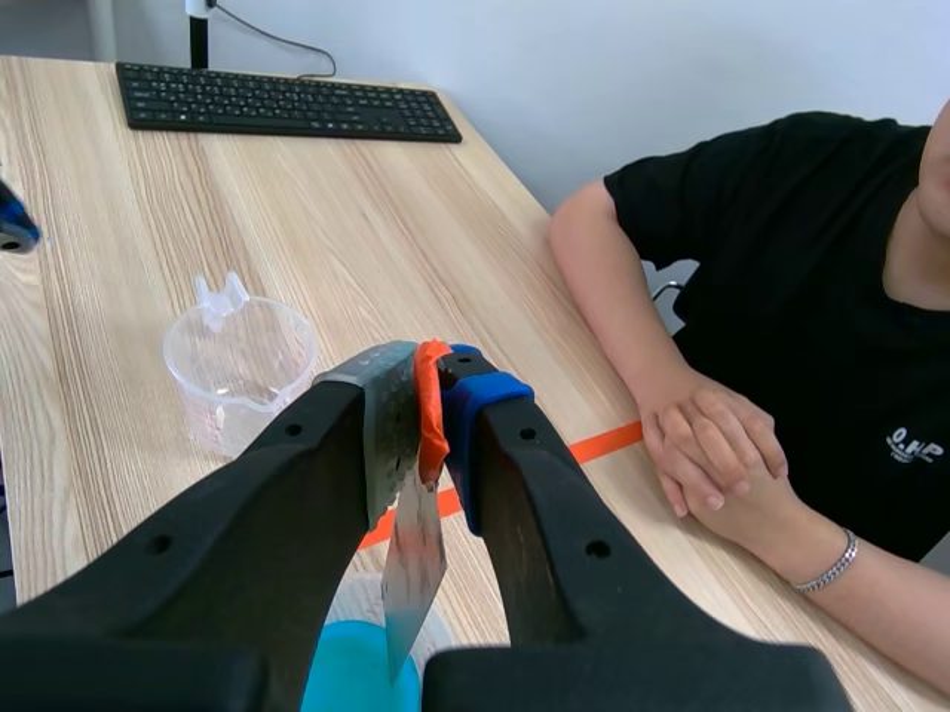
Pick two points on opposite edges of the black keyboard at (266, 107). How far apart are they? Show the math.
Physical size ≈ 41.2 cm
Endpoints: (122, 95), (454, 124)
Size in the image = √((454 − 122)² + (124 − 95)²) = 333 px
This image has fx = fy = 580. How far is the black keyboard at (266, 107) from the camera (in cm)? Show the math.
Depth = focal length × physical size / size in the image = 580 × 41.2 / 333 = 71.8 cm
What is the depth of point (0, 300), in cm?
43.9
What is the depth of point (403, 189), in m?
0.71
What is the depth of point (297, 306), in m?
0.53
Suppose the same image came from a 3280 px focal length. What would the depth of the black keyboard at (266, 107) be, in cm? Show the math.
Depth = focal length × physical size / size in the image = 3280 × 41.2 / 333 = 405.8 cm
